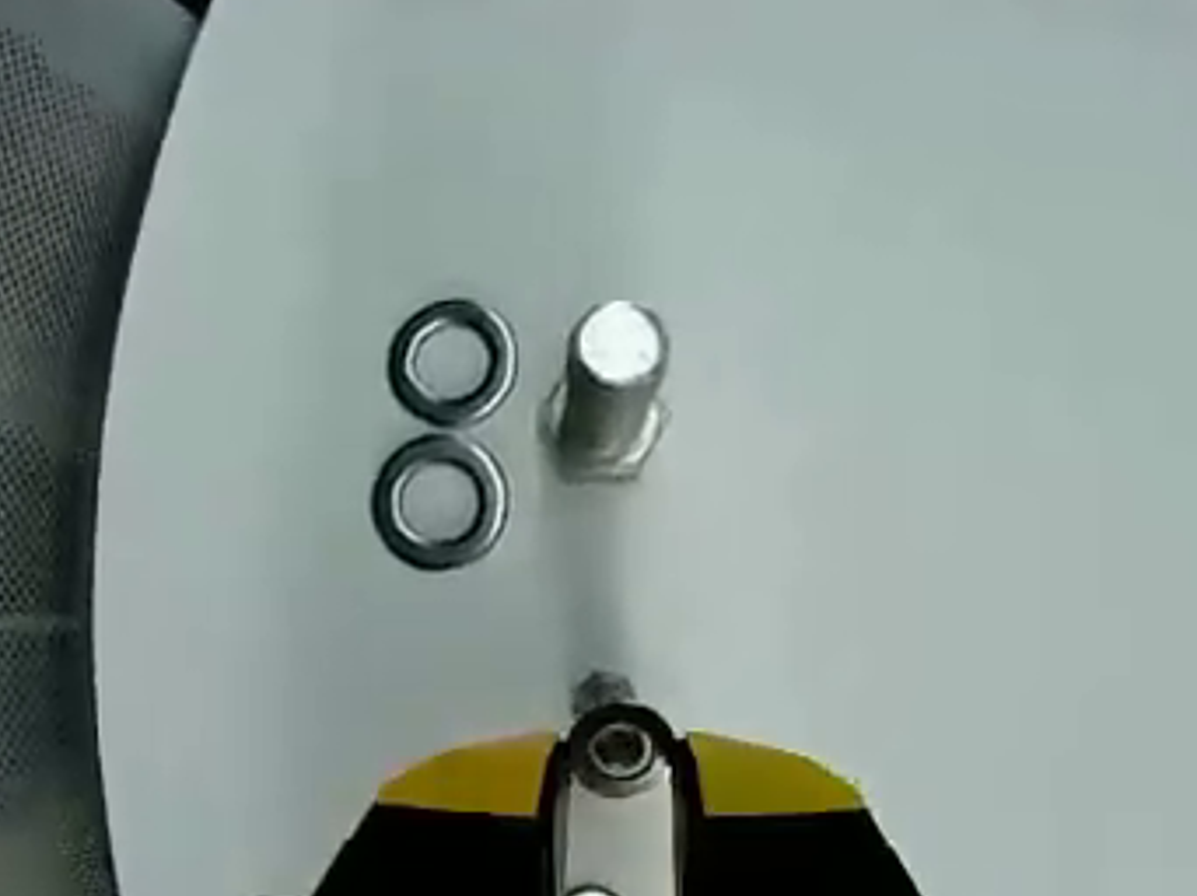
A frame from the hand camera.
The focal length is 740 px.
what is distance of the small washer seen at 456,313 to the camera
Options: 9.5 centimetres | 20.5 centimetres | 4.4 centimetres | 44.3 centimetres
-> 20.5 centimetres
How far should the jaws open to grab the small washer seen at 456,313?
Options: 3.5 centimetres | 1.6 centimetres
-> 3.5 centimetres
